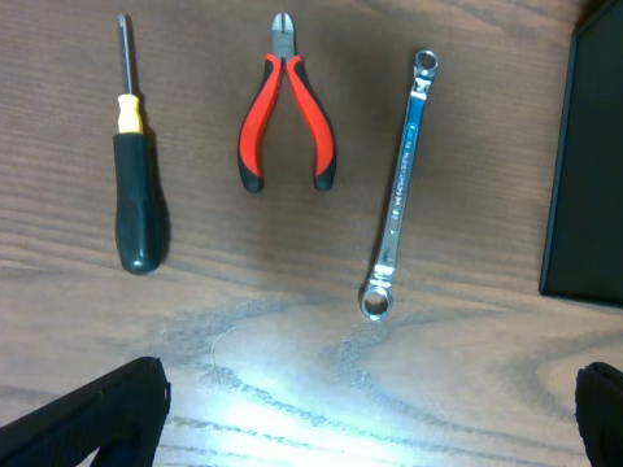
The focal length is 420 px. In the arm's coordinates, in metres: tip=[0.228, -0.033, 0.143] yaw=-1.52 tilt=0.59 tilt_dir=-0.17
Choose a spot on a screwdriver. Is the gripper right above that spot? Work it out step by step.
Screwdriver: at (139, 219)
Spot straight below the gripper: (333, 321)
Error right in the picture: about -0.103 m
Error up in the picture: about 0.053 m
Picture right, in the arm's axes = (cos(yaw), sin(yaw)) = (cos(-1.52), sin(-1.52)) = (0.051, -0.999)
Picture up, in the arm's axes = (-sin(yaw), cos(yaw)) = (0.999, 0.051)
Move = error right * picture right + error up * picture up = -0.103 * (0.051, -0.999) + 0.053 * (0.999, 0.051) = (0.048, 0.106) m
Goal = tip + move = (0.228, -0.033) + (0.048, 0.106) = (0.276, 0.073) m
Distance to move = sqrt(0.048^2 + 0.106^2) = 0.116 m
Lined up (within 0.02 m)? 0.116 >= 0.02, so no
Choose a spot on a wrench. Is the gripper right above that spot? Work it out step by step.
Wrench: at (378, 299)
Spot straight below the gripper: (333, 321)
Error right in the picture: about 0.026 m
Error up in the picture: about 0.014 m
Picture right, in the arm's axes = (cos(yaw), sin(yaw)) = (cos(-1.52), sin(-1.52)) = (0.051, -0.999)
Picture up, in the arm's axes = (-sin(yaw), cos(yaw)) = (0.999, 0.051)
Move = error right * picture right + error up * picture up = 0.026 * (0.051, -0.999) + 0.014 * (0.999, 0.051) = (0.015, -0.025) m
Goal = tip + move = (0.228, -0.033) + (0.015, -0.025) = (0.243, -0.058) m
Distance to move = sqrt(0.015^2 + (-0.025)^2) = 0.029 m
Lined up (within 0.02 m)? 0.029 >= 0.02, so no
